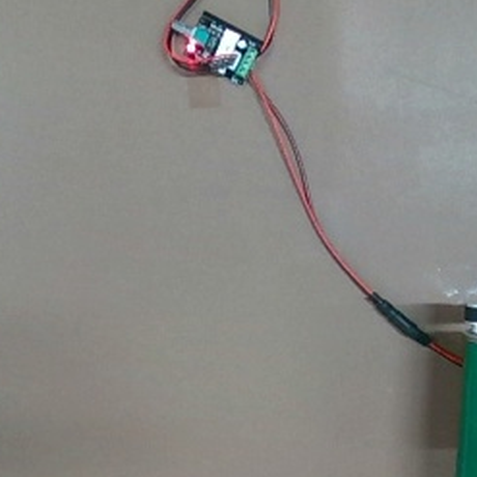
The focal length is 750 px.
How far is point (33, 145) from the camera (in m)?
0.562
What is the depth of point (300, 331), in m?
0.588
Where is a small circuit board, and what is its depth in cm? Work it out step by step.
Pixel: (215, 39)
Edges: (186, 31), (254, 64)
Apparent size = √((254 − 186)² + (64 − 31)²) = 76 px
Actual size ≈ 5.4 cm
Depth = focal length × actual size ÷ apparent size = 750 × 5.4 ÷ 76 = 53.3 cm
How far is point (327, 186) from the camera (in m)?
0.568
